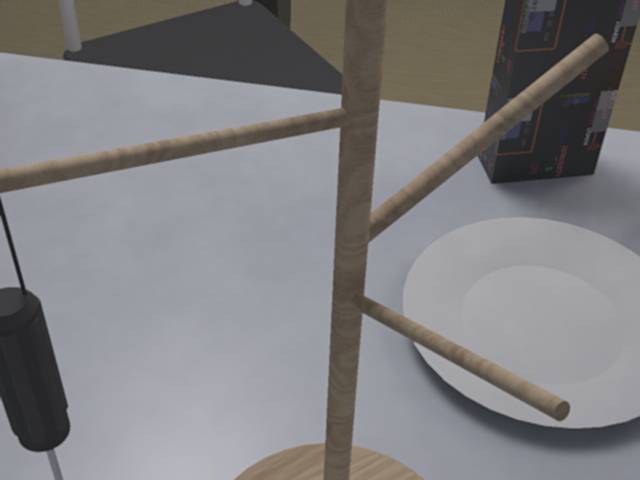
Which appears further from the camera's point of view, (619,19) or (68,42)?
(68,42)

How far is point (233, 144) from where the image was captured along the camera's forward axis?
0.929ft

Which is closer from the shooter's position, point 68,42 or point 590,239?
point 590,239

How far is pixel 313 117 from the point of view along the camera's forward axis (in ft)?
0.977

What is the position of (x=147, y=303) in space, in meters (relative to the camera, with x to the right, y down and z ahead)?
(-0.127, 0.047, 0.668)

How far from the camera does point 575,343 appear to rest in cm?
64.4

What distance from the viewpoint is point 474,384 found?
60.2 cm

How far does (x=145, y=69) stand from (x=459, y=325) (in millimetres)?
1217

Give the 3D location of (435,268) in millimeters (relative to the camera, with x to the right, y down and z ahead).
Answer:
(87, 22, 685)

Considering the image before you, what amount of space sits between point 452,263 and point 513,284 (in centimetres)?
4.8

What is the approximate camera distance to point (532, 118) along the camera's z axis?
2.429 ft

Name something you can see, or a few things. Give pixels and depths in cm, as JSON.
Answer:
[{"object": "plate", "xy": [535, 315], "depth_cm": 66.3}]

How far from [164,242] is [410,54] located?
206.8 centimetres

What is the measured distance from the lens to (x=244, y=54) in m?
1.771

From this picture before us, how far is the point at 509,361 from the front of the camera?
0.630 m

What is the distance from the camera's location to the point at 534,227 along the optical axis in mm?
720

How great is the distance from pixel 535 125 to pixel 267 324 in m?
0.281
